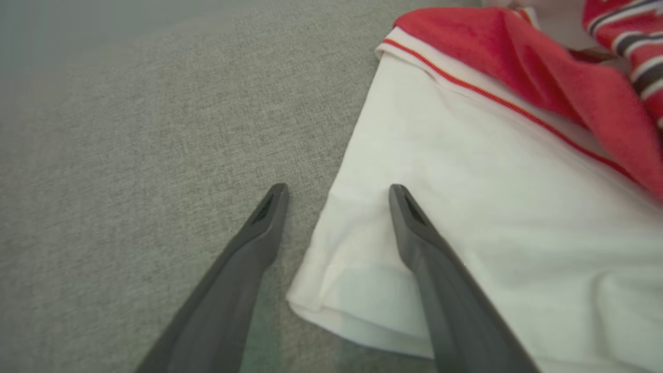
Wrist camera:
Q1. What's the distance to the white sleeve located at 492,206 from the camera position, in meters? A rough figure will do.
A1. 0.09 meters

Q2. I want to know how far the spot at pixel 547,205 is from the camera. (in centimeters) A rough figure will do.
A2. 8 centimeters

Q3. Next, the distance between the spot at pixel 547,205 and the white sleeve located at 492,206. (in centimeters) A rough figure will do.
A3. 2 centimeters

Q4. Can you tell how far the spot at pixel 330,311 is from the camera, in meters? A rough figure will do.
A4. 0.08 meters

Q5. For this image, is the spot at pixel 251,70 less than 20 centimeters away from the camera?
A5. Yes

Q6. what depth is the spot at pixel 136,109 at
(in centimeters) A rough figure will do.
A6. 13 centimeters

